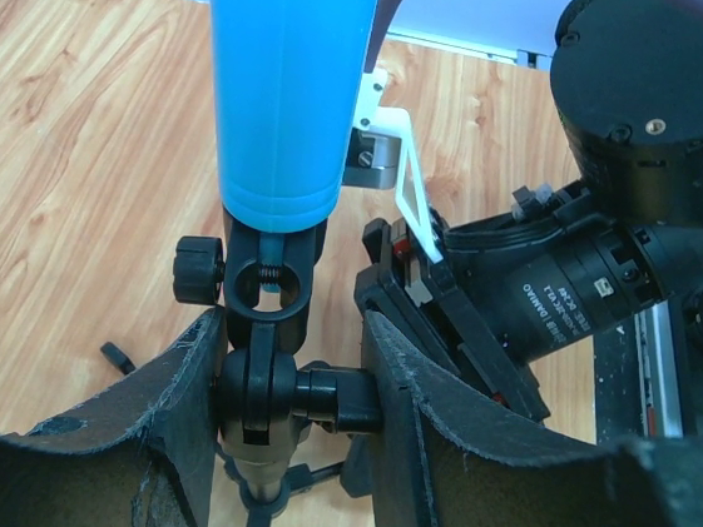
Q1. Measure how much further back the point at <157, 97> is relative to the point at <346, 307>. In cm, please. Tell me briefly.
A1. Looks like 7.1 cm.

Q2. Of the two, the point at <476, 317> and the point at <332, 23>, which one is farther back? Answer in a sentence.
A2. The more distant is the point at <476, 317>.

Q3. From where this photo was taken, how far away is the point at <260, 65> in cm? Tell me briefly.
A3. Around 10.3 cm.

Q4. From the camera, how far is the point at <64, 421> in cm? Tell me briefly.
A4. 7.3 cm.

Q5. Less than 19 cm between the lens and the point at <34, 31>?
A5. no

